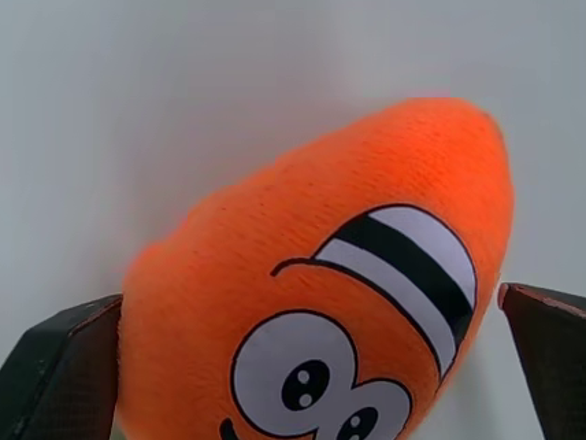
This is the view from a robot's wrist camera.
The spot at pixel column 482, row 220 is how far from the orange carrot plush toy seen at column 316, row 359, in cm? It comes to 4 centimetres.
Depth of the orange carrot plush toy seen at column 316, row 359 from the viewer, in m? 0.09 metres or so.
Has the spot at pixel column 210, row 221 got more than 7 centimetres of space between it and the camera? Yes
